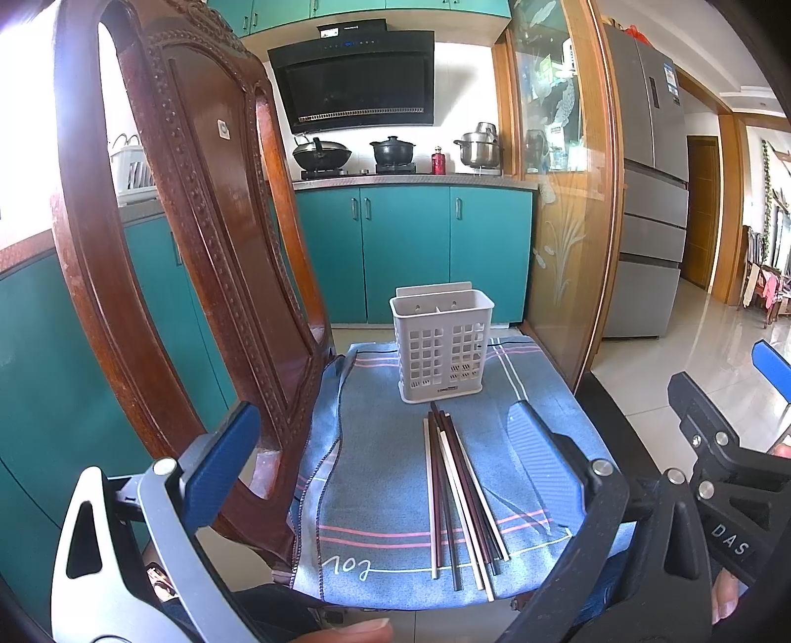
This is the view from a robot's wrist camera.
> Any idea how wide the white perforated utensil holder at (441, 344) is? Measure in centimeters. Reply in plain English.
The width of the white perforated utensil holder at (441, 344) is 13.6 centimeters.
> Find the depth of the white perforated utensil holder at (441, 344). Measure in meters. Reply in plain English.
In camera coordinates, the white perforated utensil holder at (441, 344) has a depth of 0.422 meters.
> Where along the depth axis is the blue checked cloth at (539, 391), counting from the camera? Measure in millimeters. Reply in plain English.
The depth of the blue checked cloth at (539, 391) is 434 millimeters.
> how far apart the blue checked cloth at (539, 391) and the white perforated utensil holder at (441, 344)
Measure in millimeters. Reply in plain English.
The straight-line distance between the blue checked cloth at (539, 391) and the white perforated utensil holder at (441, 344) is 189 millimeters.
